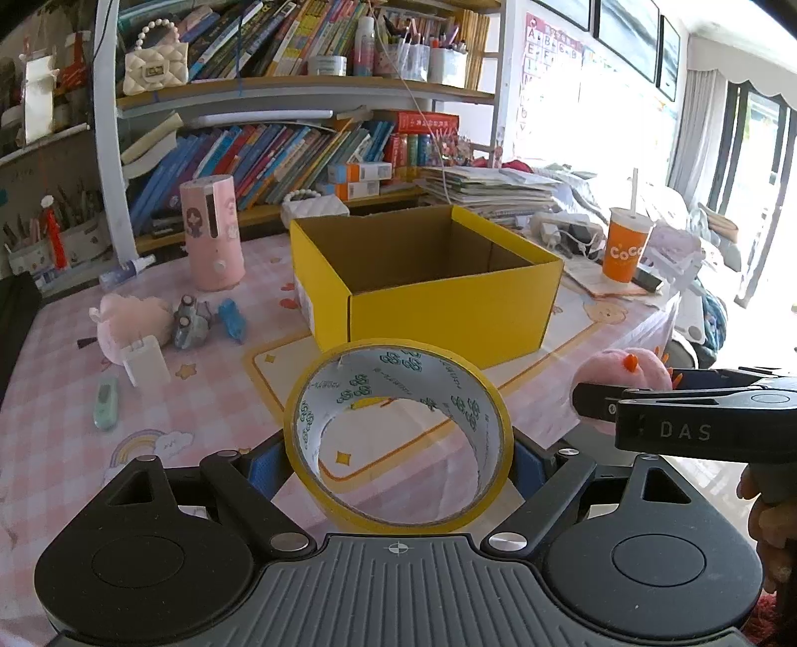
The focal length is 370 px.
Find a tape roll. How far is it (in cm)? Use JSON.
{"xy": [355, 372], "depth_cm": 15.4}
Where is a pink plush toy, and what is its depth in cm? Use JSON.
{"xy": [123, 320], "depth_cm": 32.9}
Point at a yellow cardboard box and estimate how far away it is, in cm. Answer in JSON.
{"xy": [408, 268], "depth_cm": 53.7}
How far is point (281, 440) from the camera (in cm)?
11.9
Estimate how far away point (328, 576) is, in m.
0.051
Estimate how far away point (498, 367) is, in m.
0.403
